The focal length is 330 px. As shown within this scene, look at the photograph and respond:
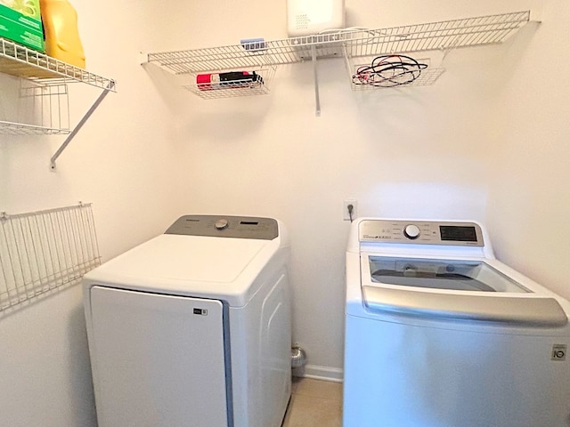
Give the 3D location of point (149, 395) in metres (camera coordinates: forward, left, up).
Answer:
(1.19, 0.50, -0.66)

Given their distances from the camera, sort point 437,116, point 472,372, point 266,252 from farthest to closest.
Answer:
point 437,116, point 266,252, point 472,372

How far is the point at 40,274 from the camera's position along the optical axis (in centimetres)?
115

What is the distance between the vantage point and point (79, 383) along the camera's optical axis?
52.3 inches

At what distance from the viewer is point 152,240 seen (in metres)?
1.61

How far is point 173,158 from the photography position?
1.98m

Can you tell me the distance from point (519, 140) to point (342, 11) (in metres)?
0.95

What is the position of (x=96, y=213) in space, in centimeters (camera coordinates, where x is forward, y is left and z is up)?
(140, 81, 0)

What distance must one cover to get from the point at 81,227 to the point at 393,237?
1348mm

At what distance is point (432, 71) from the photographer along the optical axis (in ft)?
5.37

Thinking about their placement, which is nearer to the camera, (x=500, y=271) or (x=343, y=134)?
(x=500, y=271)

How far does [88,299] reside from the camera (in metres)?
1.20

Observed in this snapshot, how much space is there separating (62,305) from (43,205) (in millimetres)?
387

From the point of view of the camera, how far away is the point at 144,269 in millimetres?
1231

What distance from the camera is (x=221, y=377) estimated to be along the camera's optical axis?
111cm

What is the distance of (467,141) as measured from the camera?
5.49ft

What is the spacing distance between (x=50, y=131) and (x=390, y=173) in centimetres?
153

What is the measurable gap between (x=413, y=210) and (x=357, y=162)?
0.40 metres

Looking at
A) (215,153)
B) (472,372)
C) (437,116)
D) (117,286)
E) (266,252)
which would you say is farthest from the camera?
(215,153)

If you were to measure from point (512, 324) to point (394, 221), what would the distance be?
0.72 m

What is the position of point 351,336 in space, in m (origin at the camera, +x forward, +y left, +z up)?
(1.04, -0.21, -0.39)

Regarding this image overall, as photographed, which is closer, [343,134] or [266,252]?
[266,252]

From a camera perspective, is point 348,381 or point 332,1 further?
point 332,1
